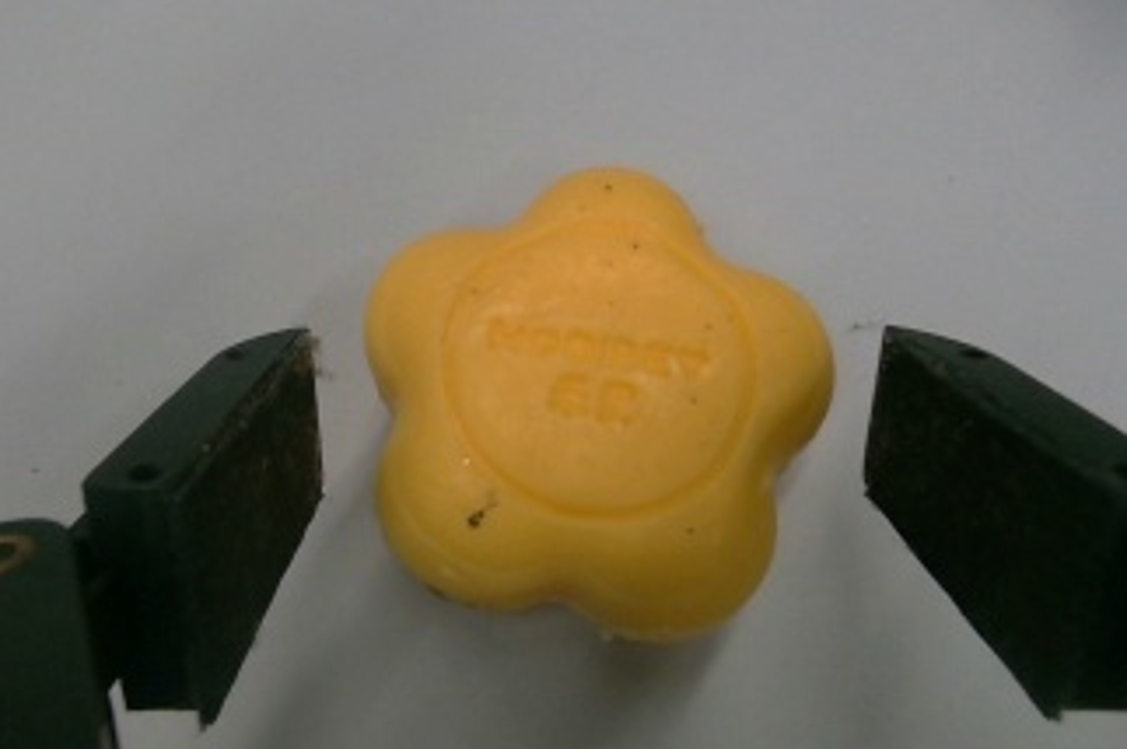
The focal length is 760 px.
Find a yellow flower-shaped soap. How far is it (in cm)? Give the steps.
Location: (603, 369)
Edge pixels: (368, 348), (802, 441)
Size in the image = √((802 − 368)² + (441 − 348)²) = 444 px
Physical size ≈ 5.8 cm
Depth = focal length × physical size ÷ size in the image = 760 × 5.8 ÷ 444 = 9.9 cm
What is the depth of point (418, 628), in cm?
11.5
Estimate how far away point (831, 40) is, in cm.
15.9
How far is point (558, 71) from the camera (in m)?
0.155
